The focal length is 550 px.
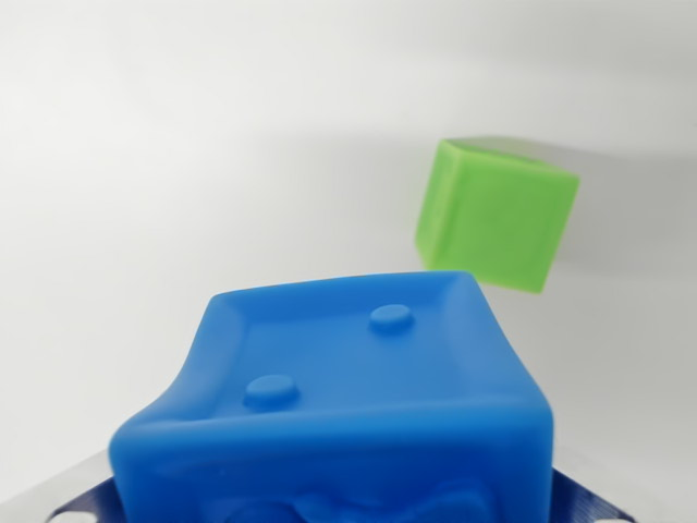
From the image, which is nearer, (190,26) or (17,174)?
(190,26)

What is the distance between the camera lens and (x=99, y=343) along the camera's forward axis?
0.311 meters

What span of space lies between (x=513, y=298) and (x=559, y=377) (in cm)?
5.6

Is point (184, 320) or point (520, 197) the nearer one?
point (520, 197)

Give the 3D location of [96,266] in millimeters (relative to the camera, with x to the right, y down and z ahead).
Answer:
(-140, 2, 299)

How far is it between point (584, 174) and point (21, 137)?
286 millimetres

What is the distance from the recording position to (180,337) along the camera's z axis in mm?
310

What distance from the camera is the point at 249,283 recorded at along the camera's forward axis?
30.1cm

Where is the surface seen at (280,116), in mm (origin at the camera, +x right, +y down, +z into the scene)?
(-38, -74, 276)

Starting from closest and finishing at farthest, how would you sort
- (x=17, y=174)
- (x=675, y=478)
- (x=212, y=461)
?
(x=212, y=461)
(x=17, y=174)
(x=675, y=478)

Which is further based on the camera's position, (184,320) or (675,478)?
(675,478)

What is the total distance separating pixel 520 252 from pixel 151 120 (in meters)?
0.190

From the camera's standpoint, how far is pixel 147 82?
272mm

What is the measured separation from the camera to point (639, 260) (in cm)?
29.7

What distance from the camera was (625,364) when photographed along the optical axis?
0.314 metres

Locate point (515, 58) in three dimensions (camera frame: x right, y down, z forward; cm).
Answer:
(7.7, -9.9, 26.9)

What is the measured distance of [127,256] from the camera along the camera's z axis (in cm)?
29.7

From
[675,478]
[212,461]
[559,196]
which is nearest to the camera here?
[212,461]

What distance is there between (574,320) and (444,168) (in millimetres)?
123

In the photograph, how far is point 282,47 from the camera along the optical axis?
26.7 cm

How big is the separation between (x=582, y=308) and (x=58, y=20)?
0.304 meters

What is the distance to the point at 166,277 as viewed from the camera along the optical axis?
30.0 centimetres

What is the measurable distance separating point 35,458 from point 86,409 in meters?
0.049
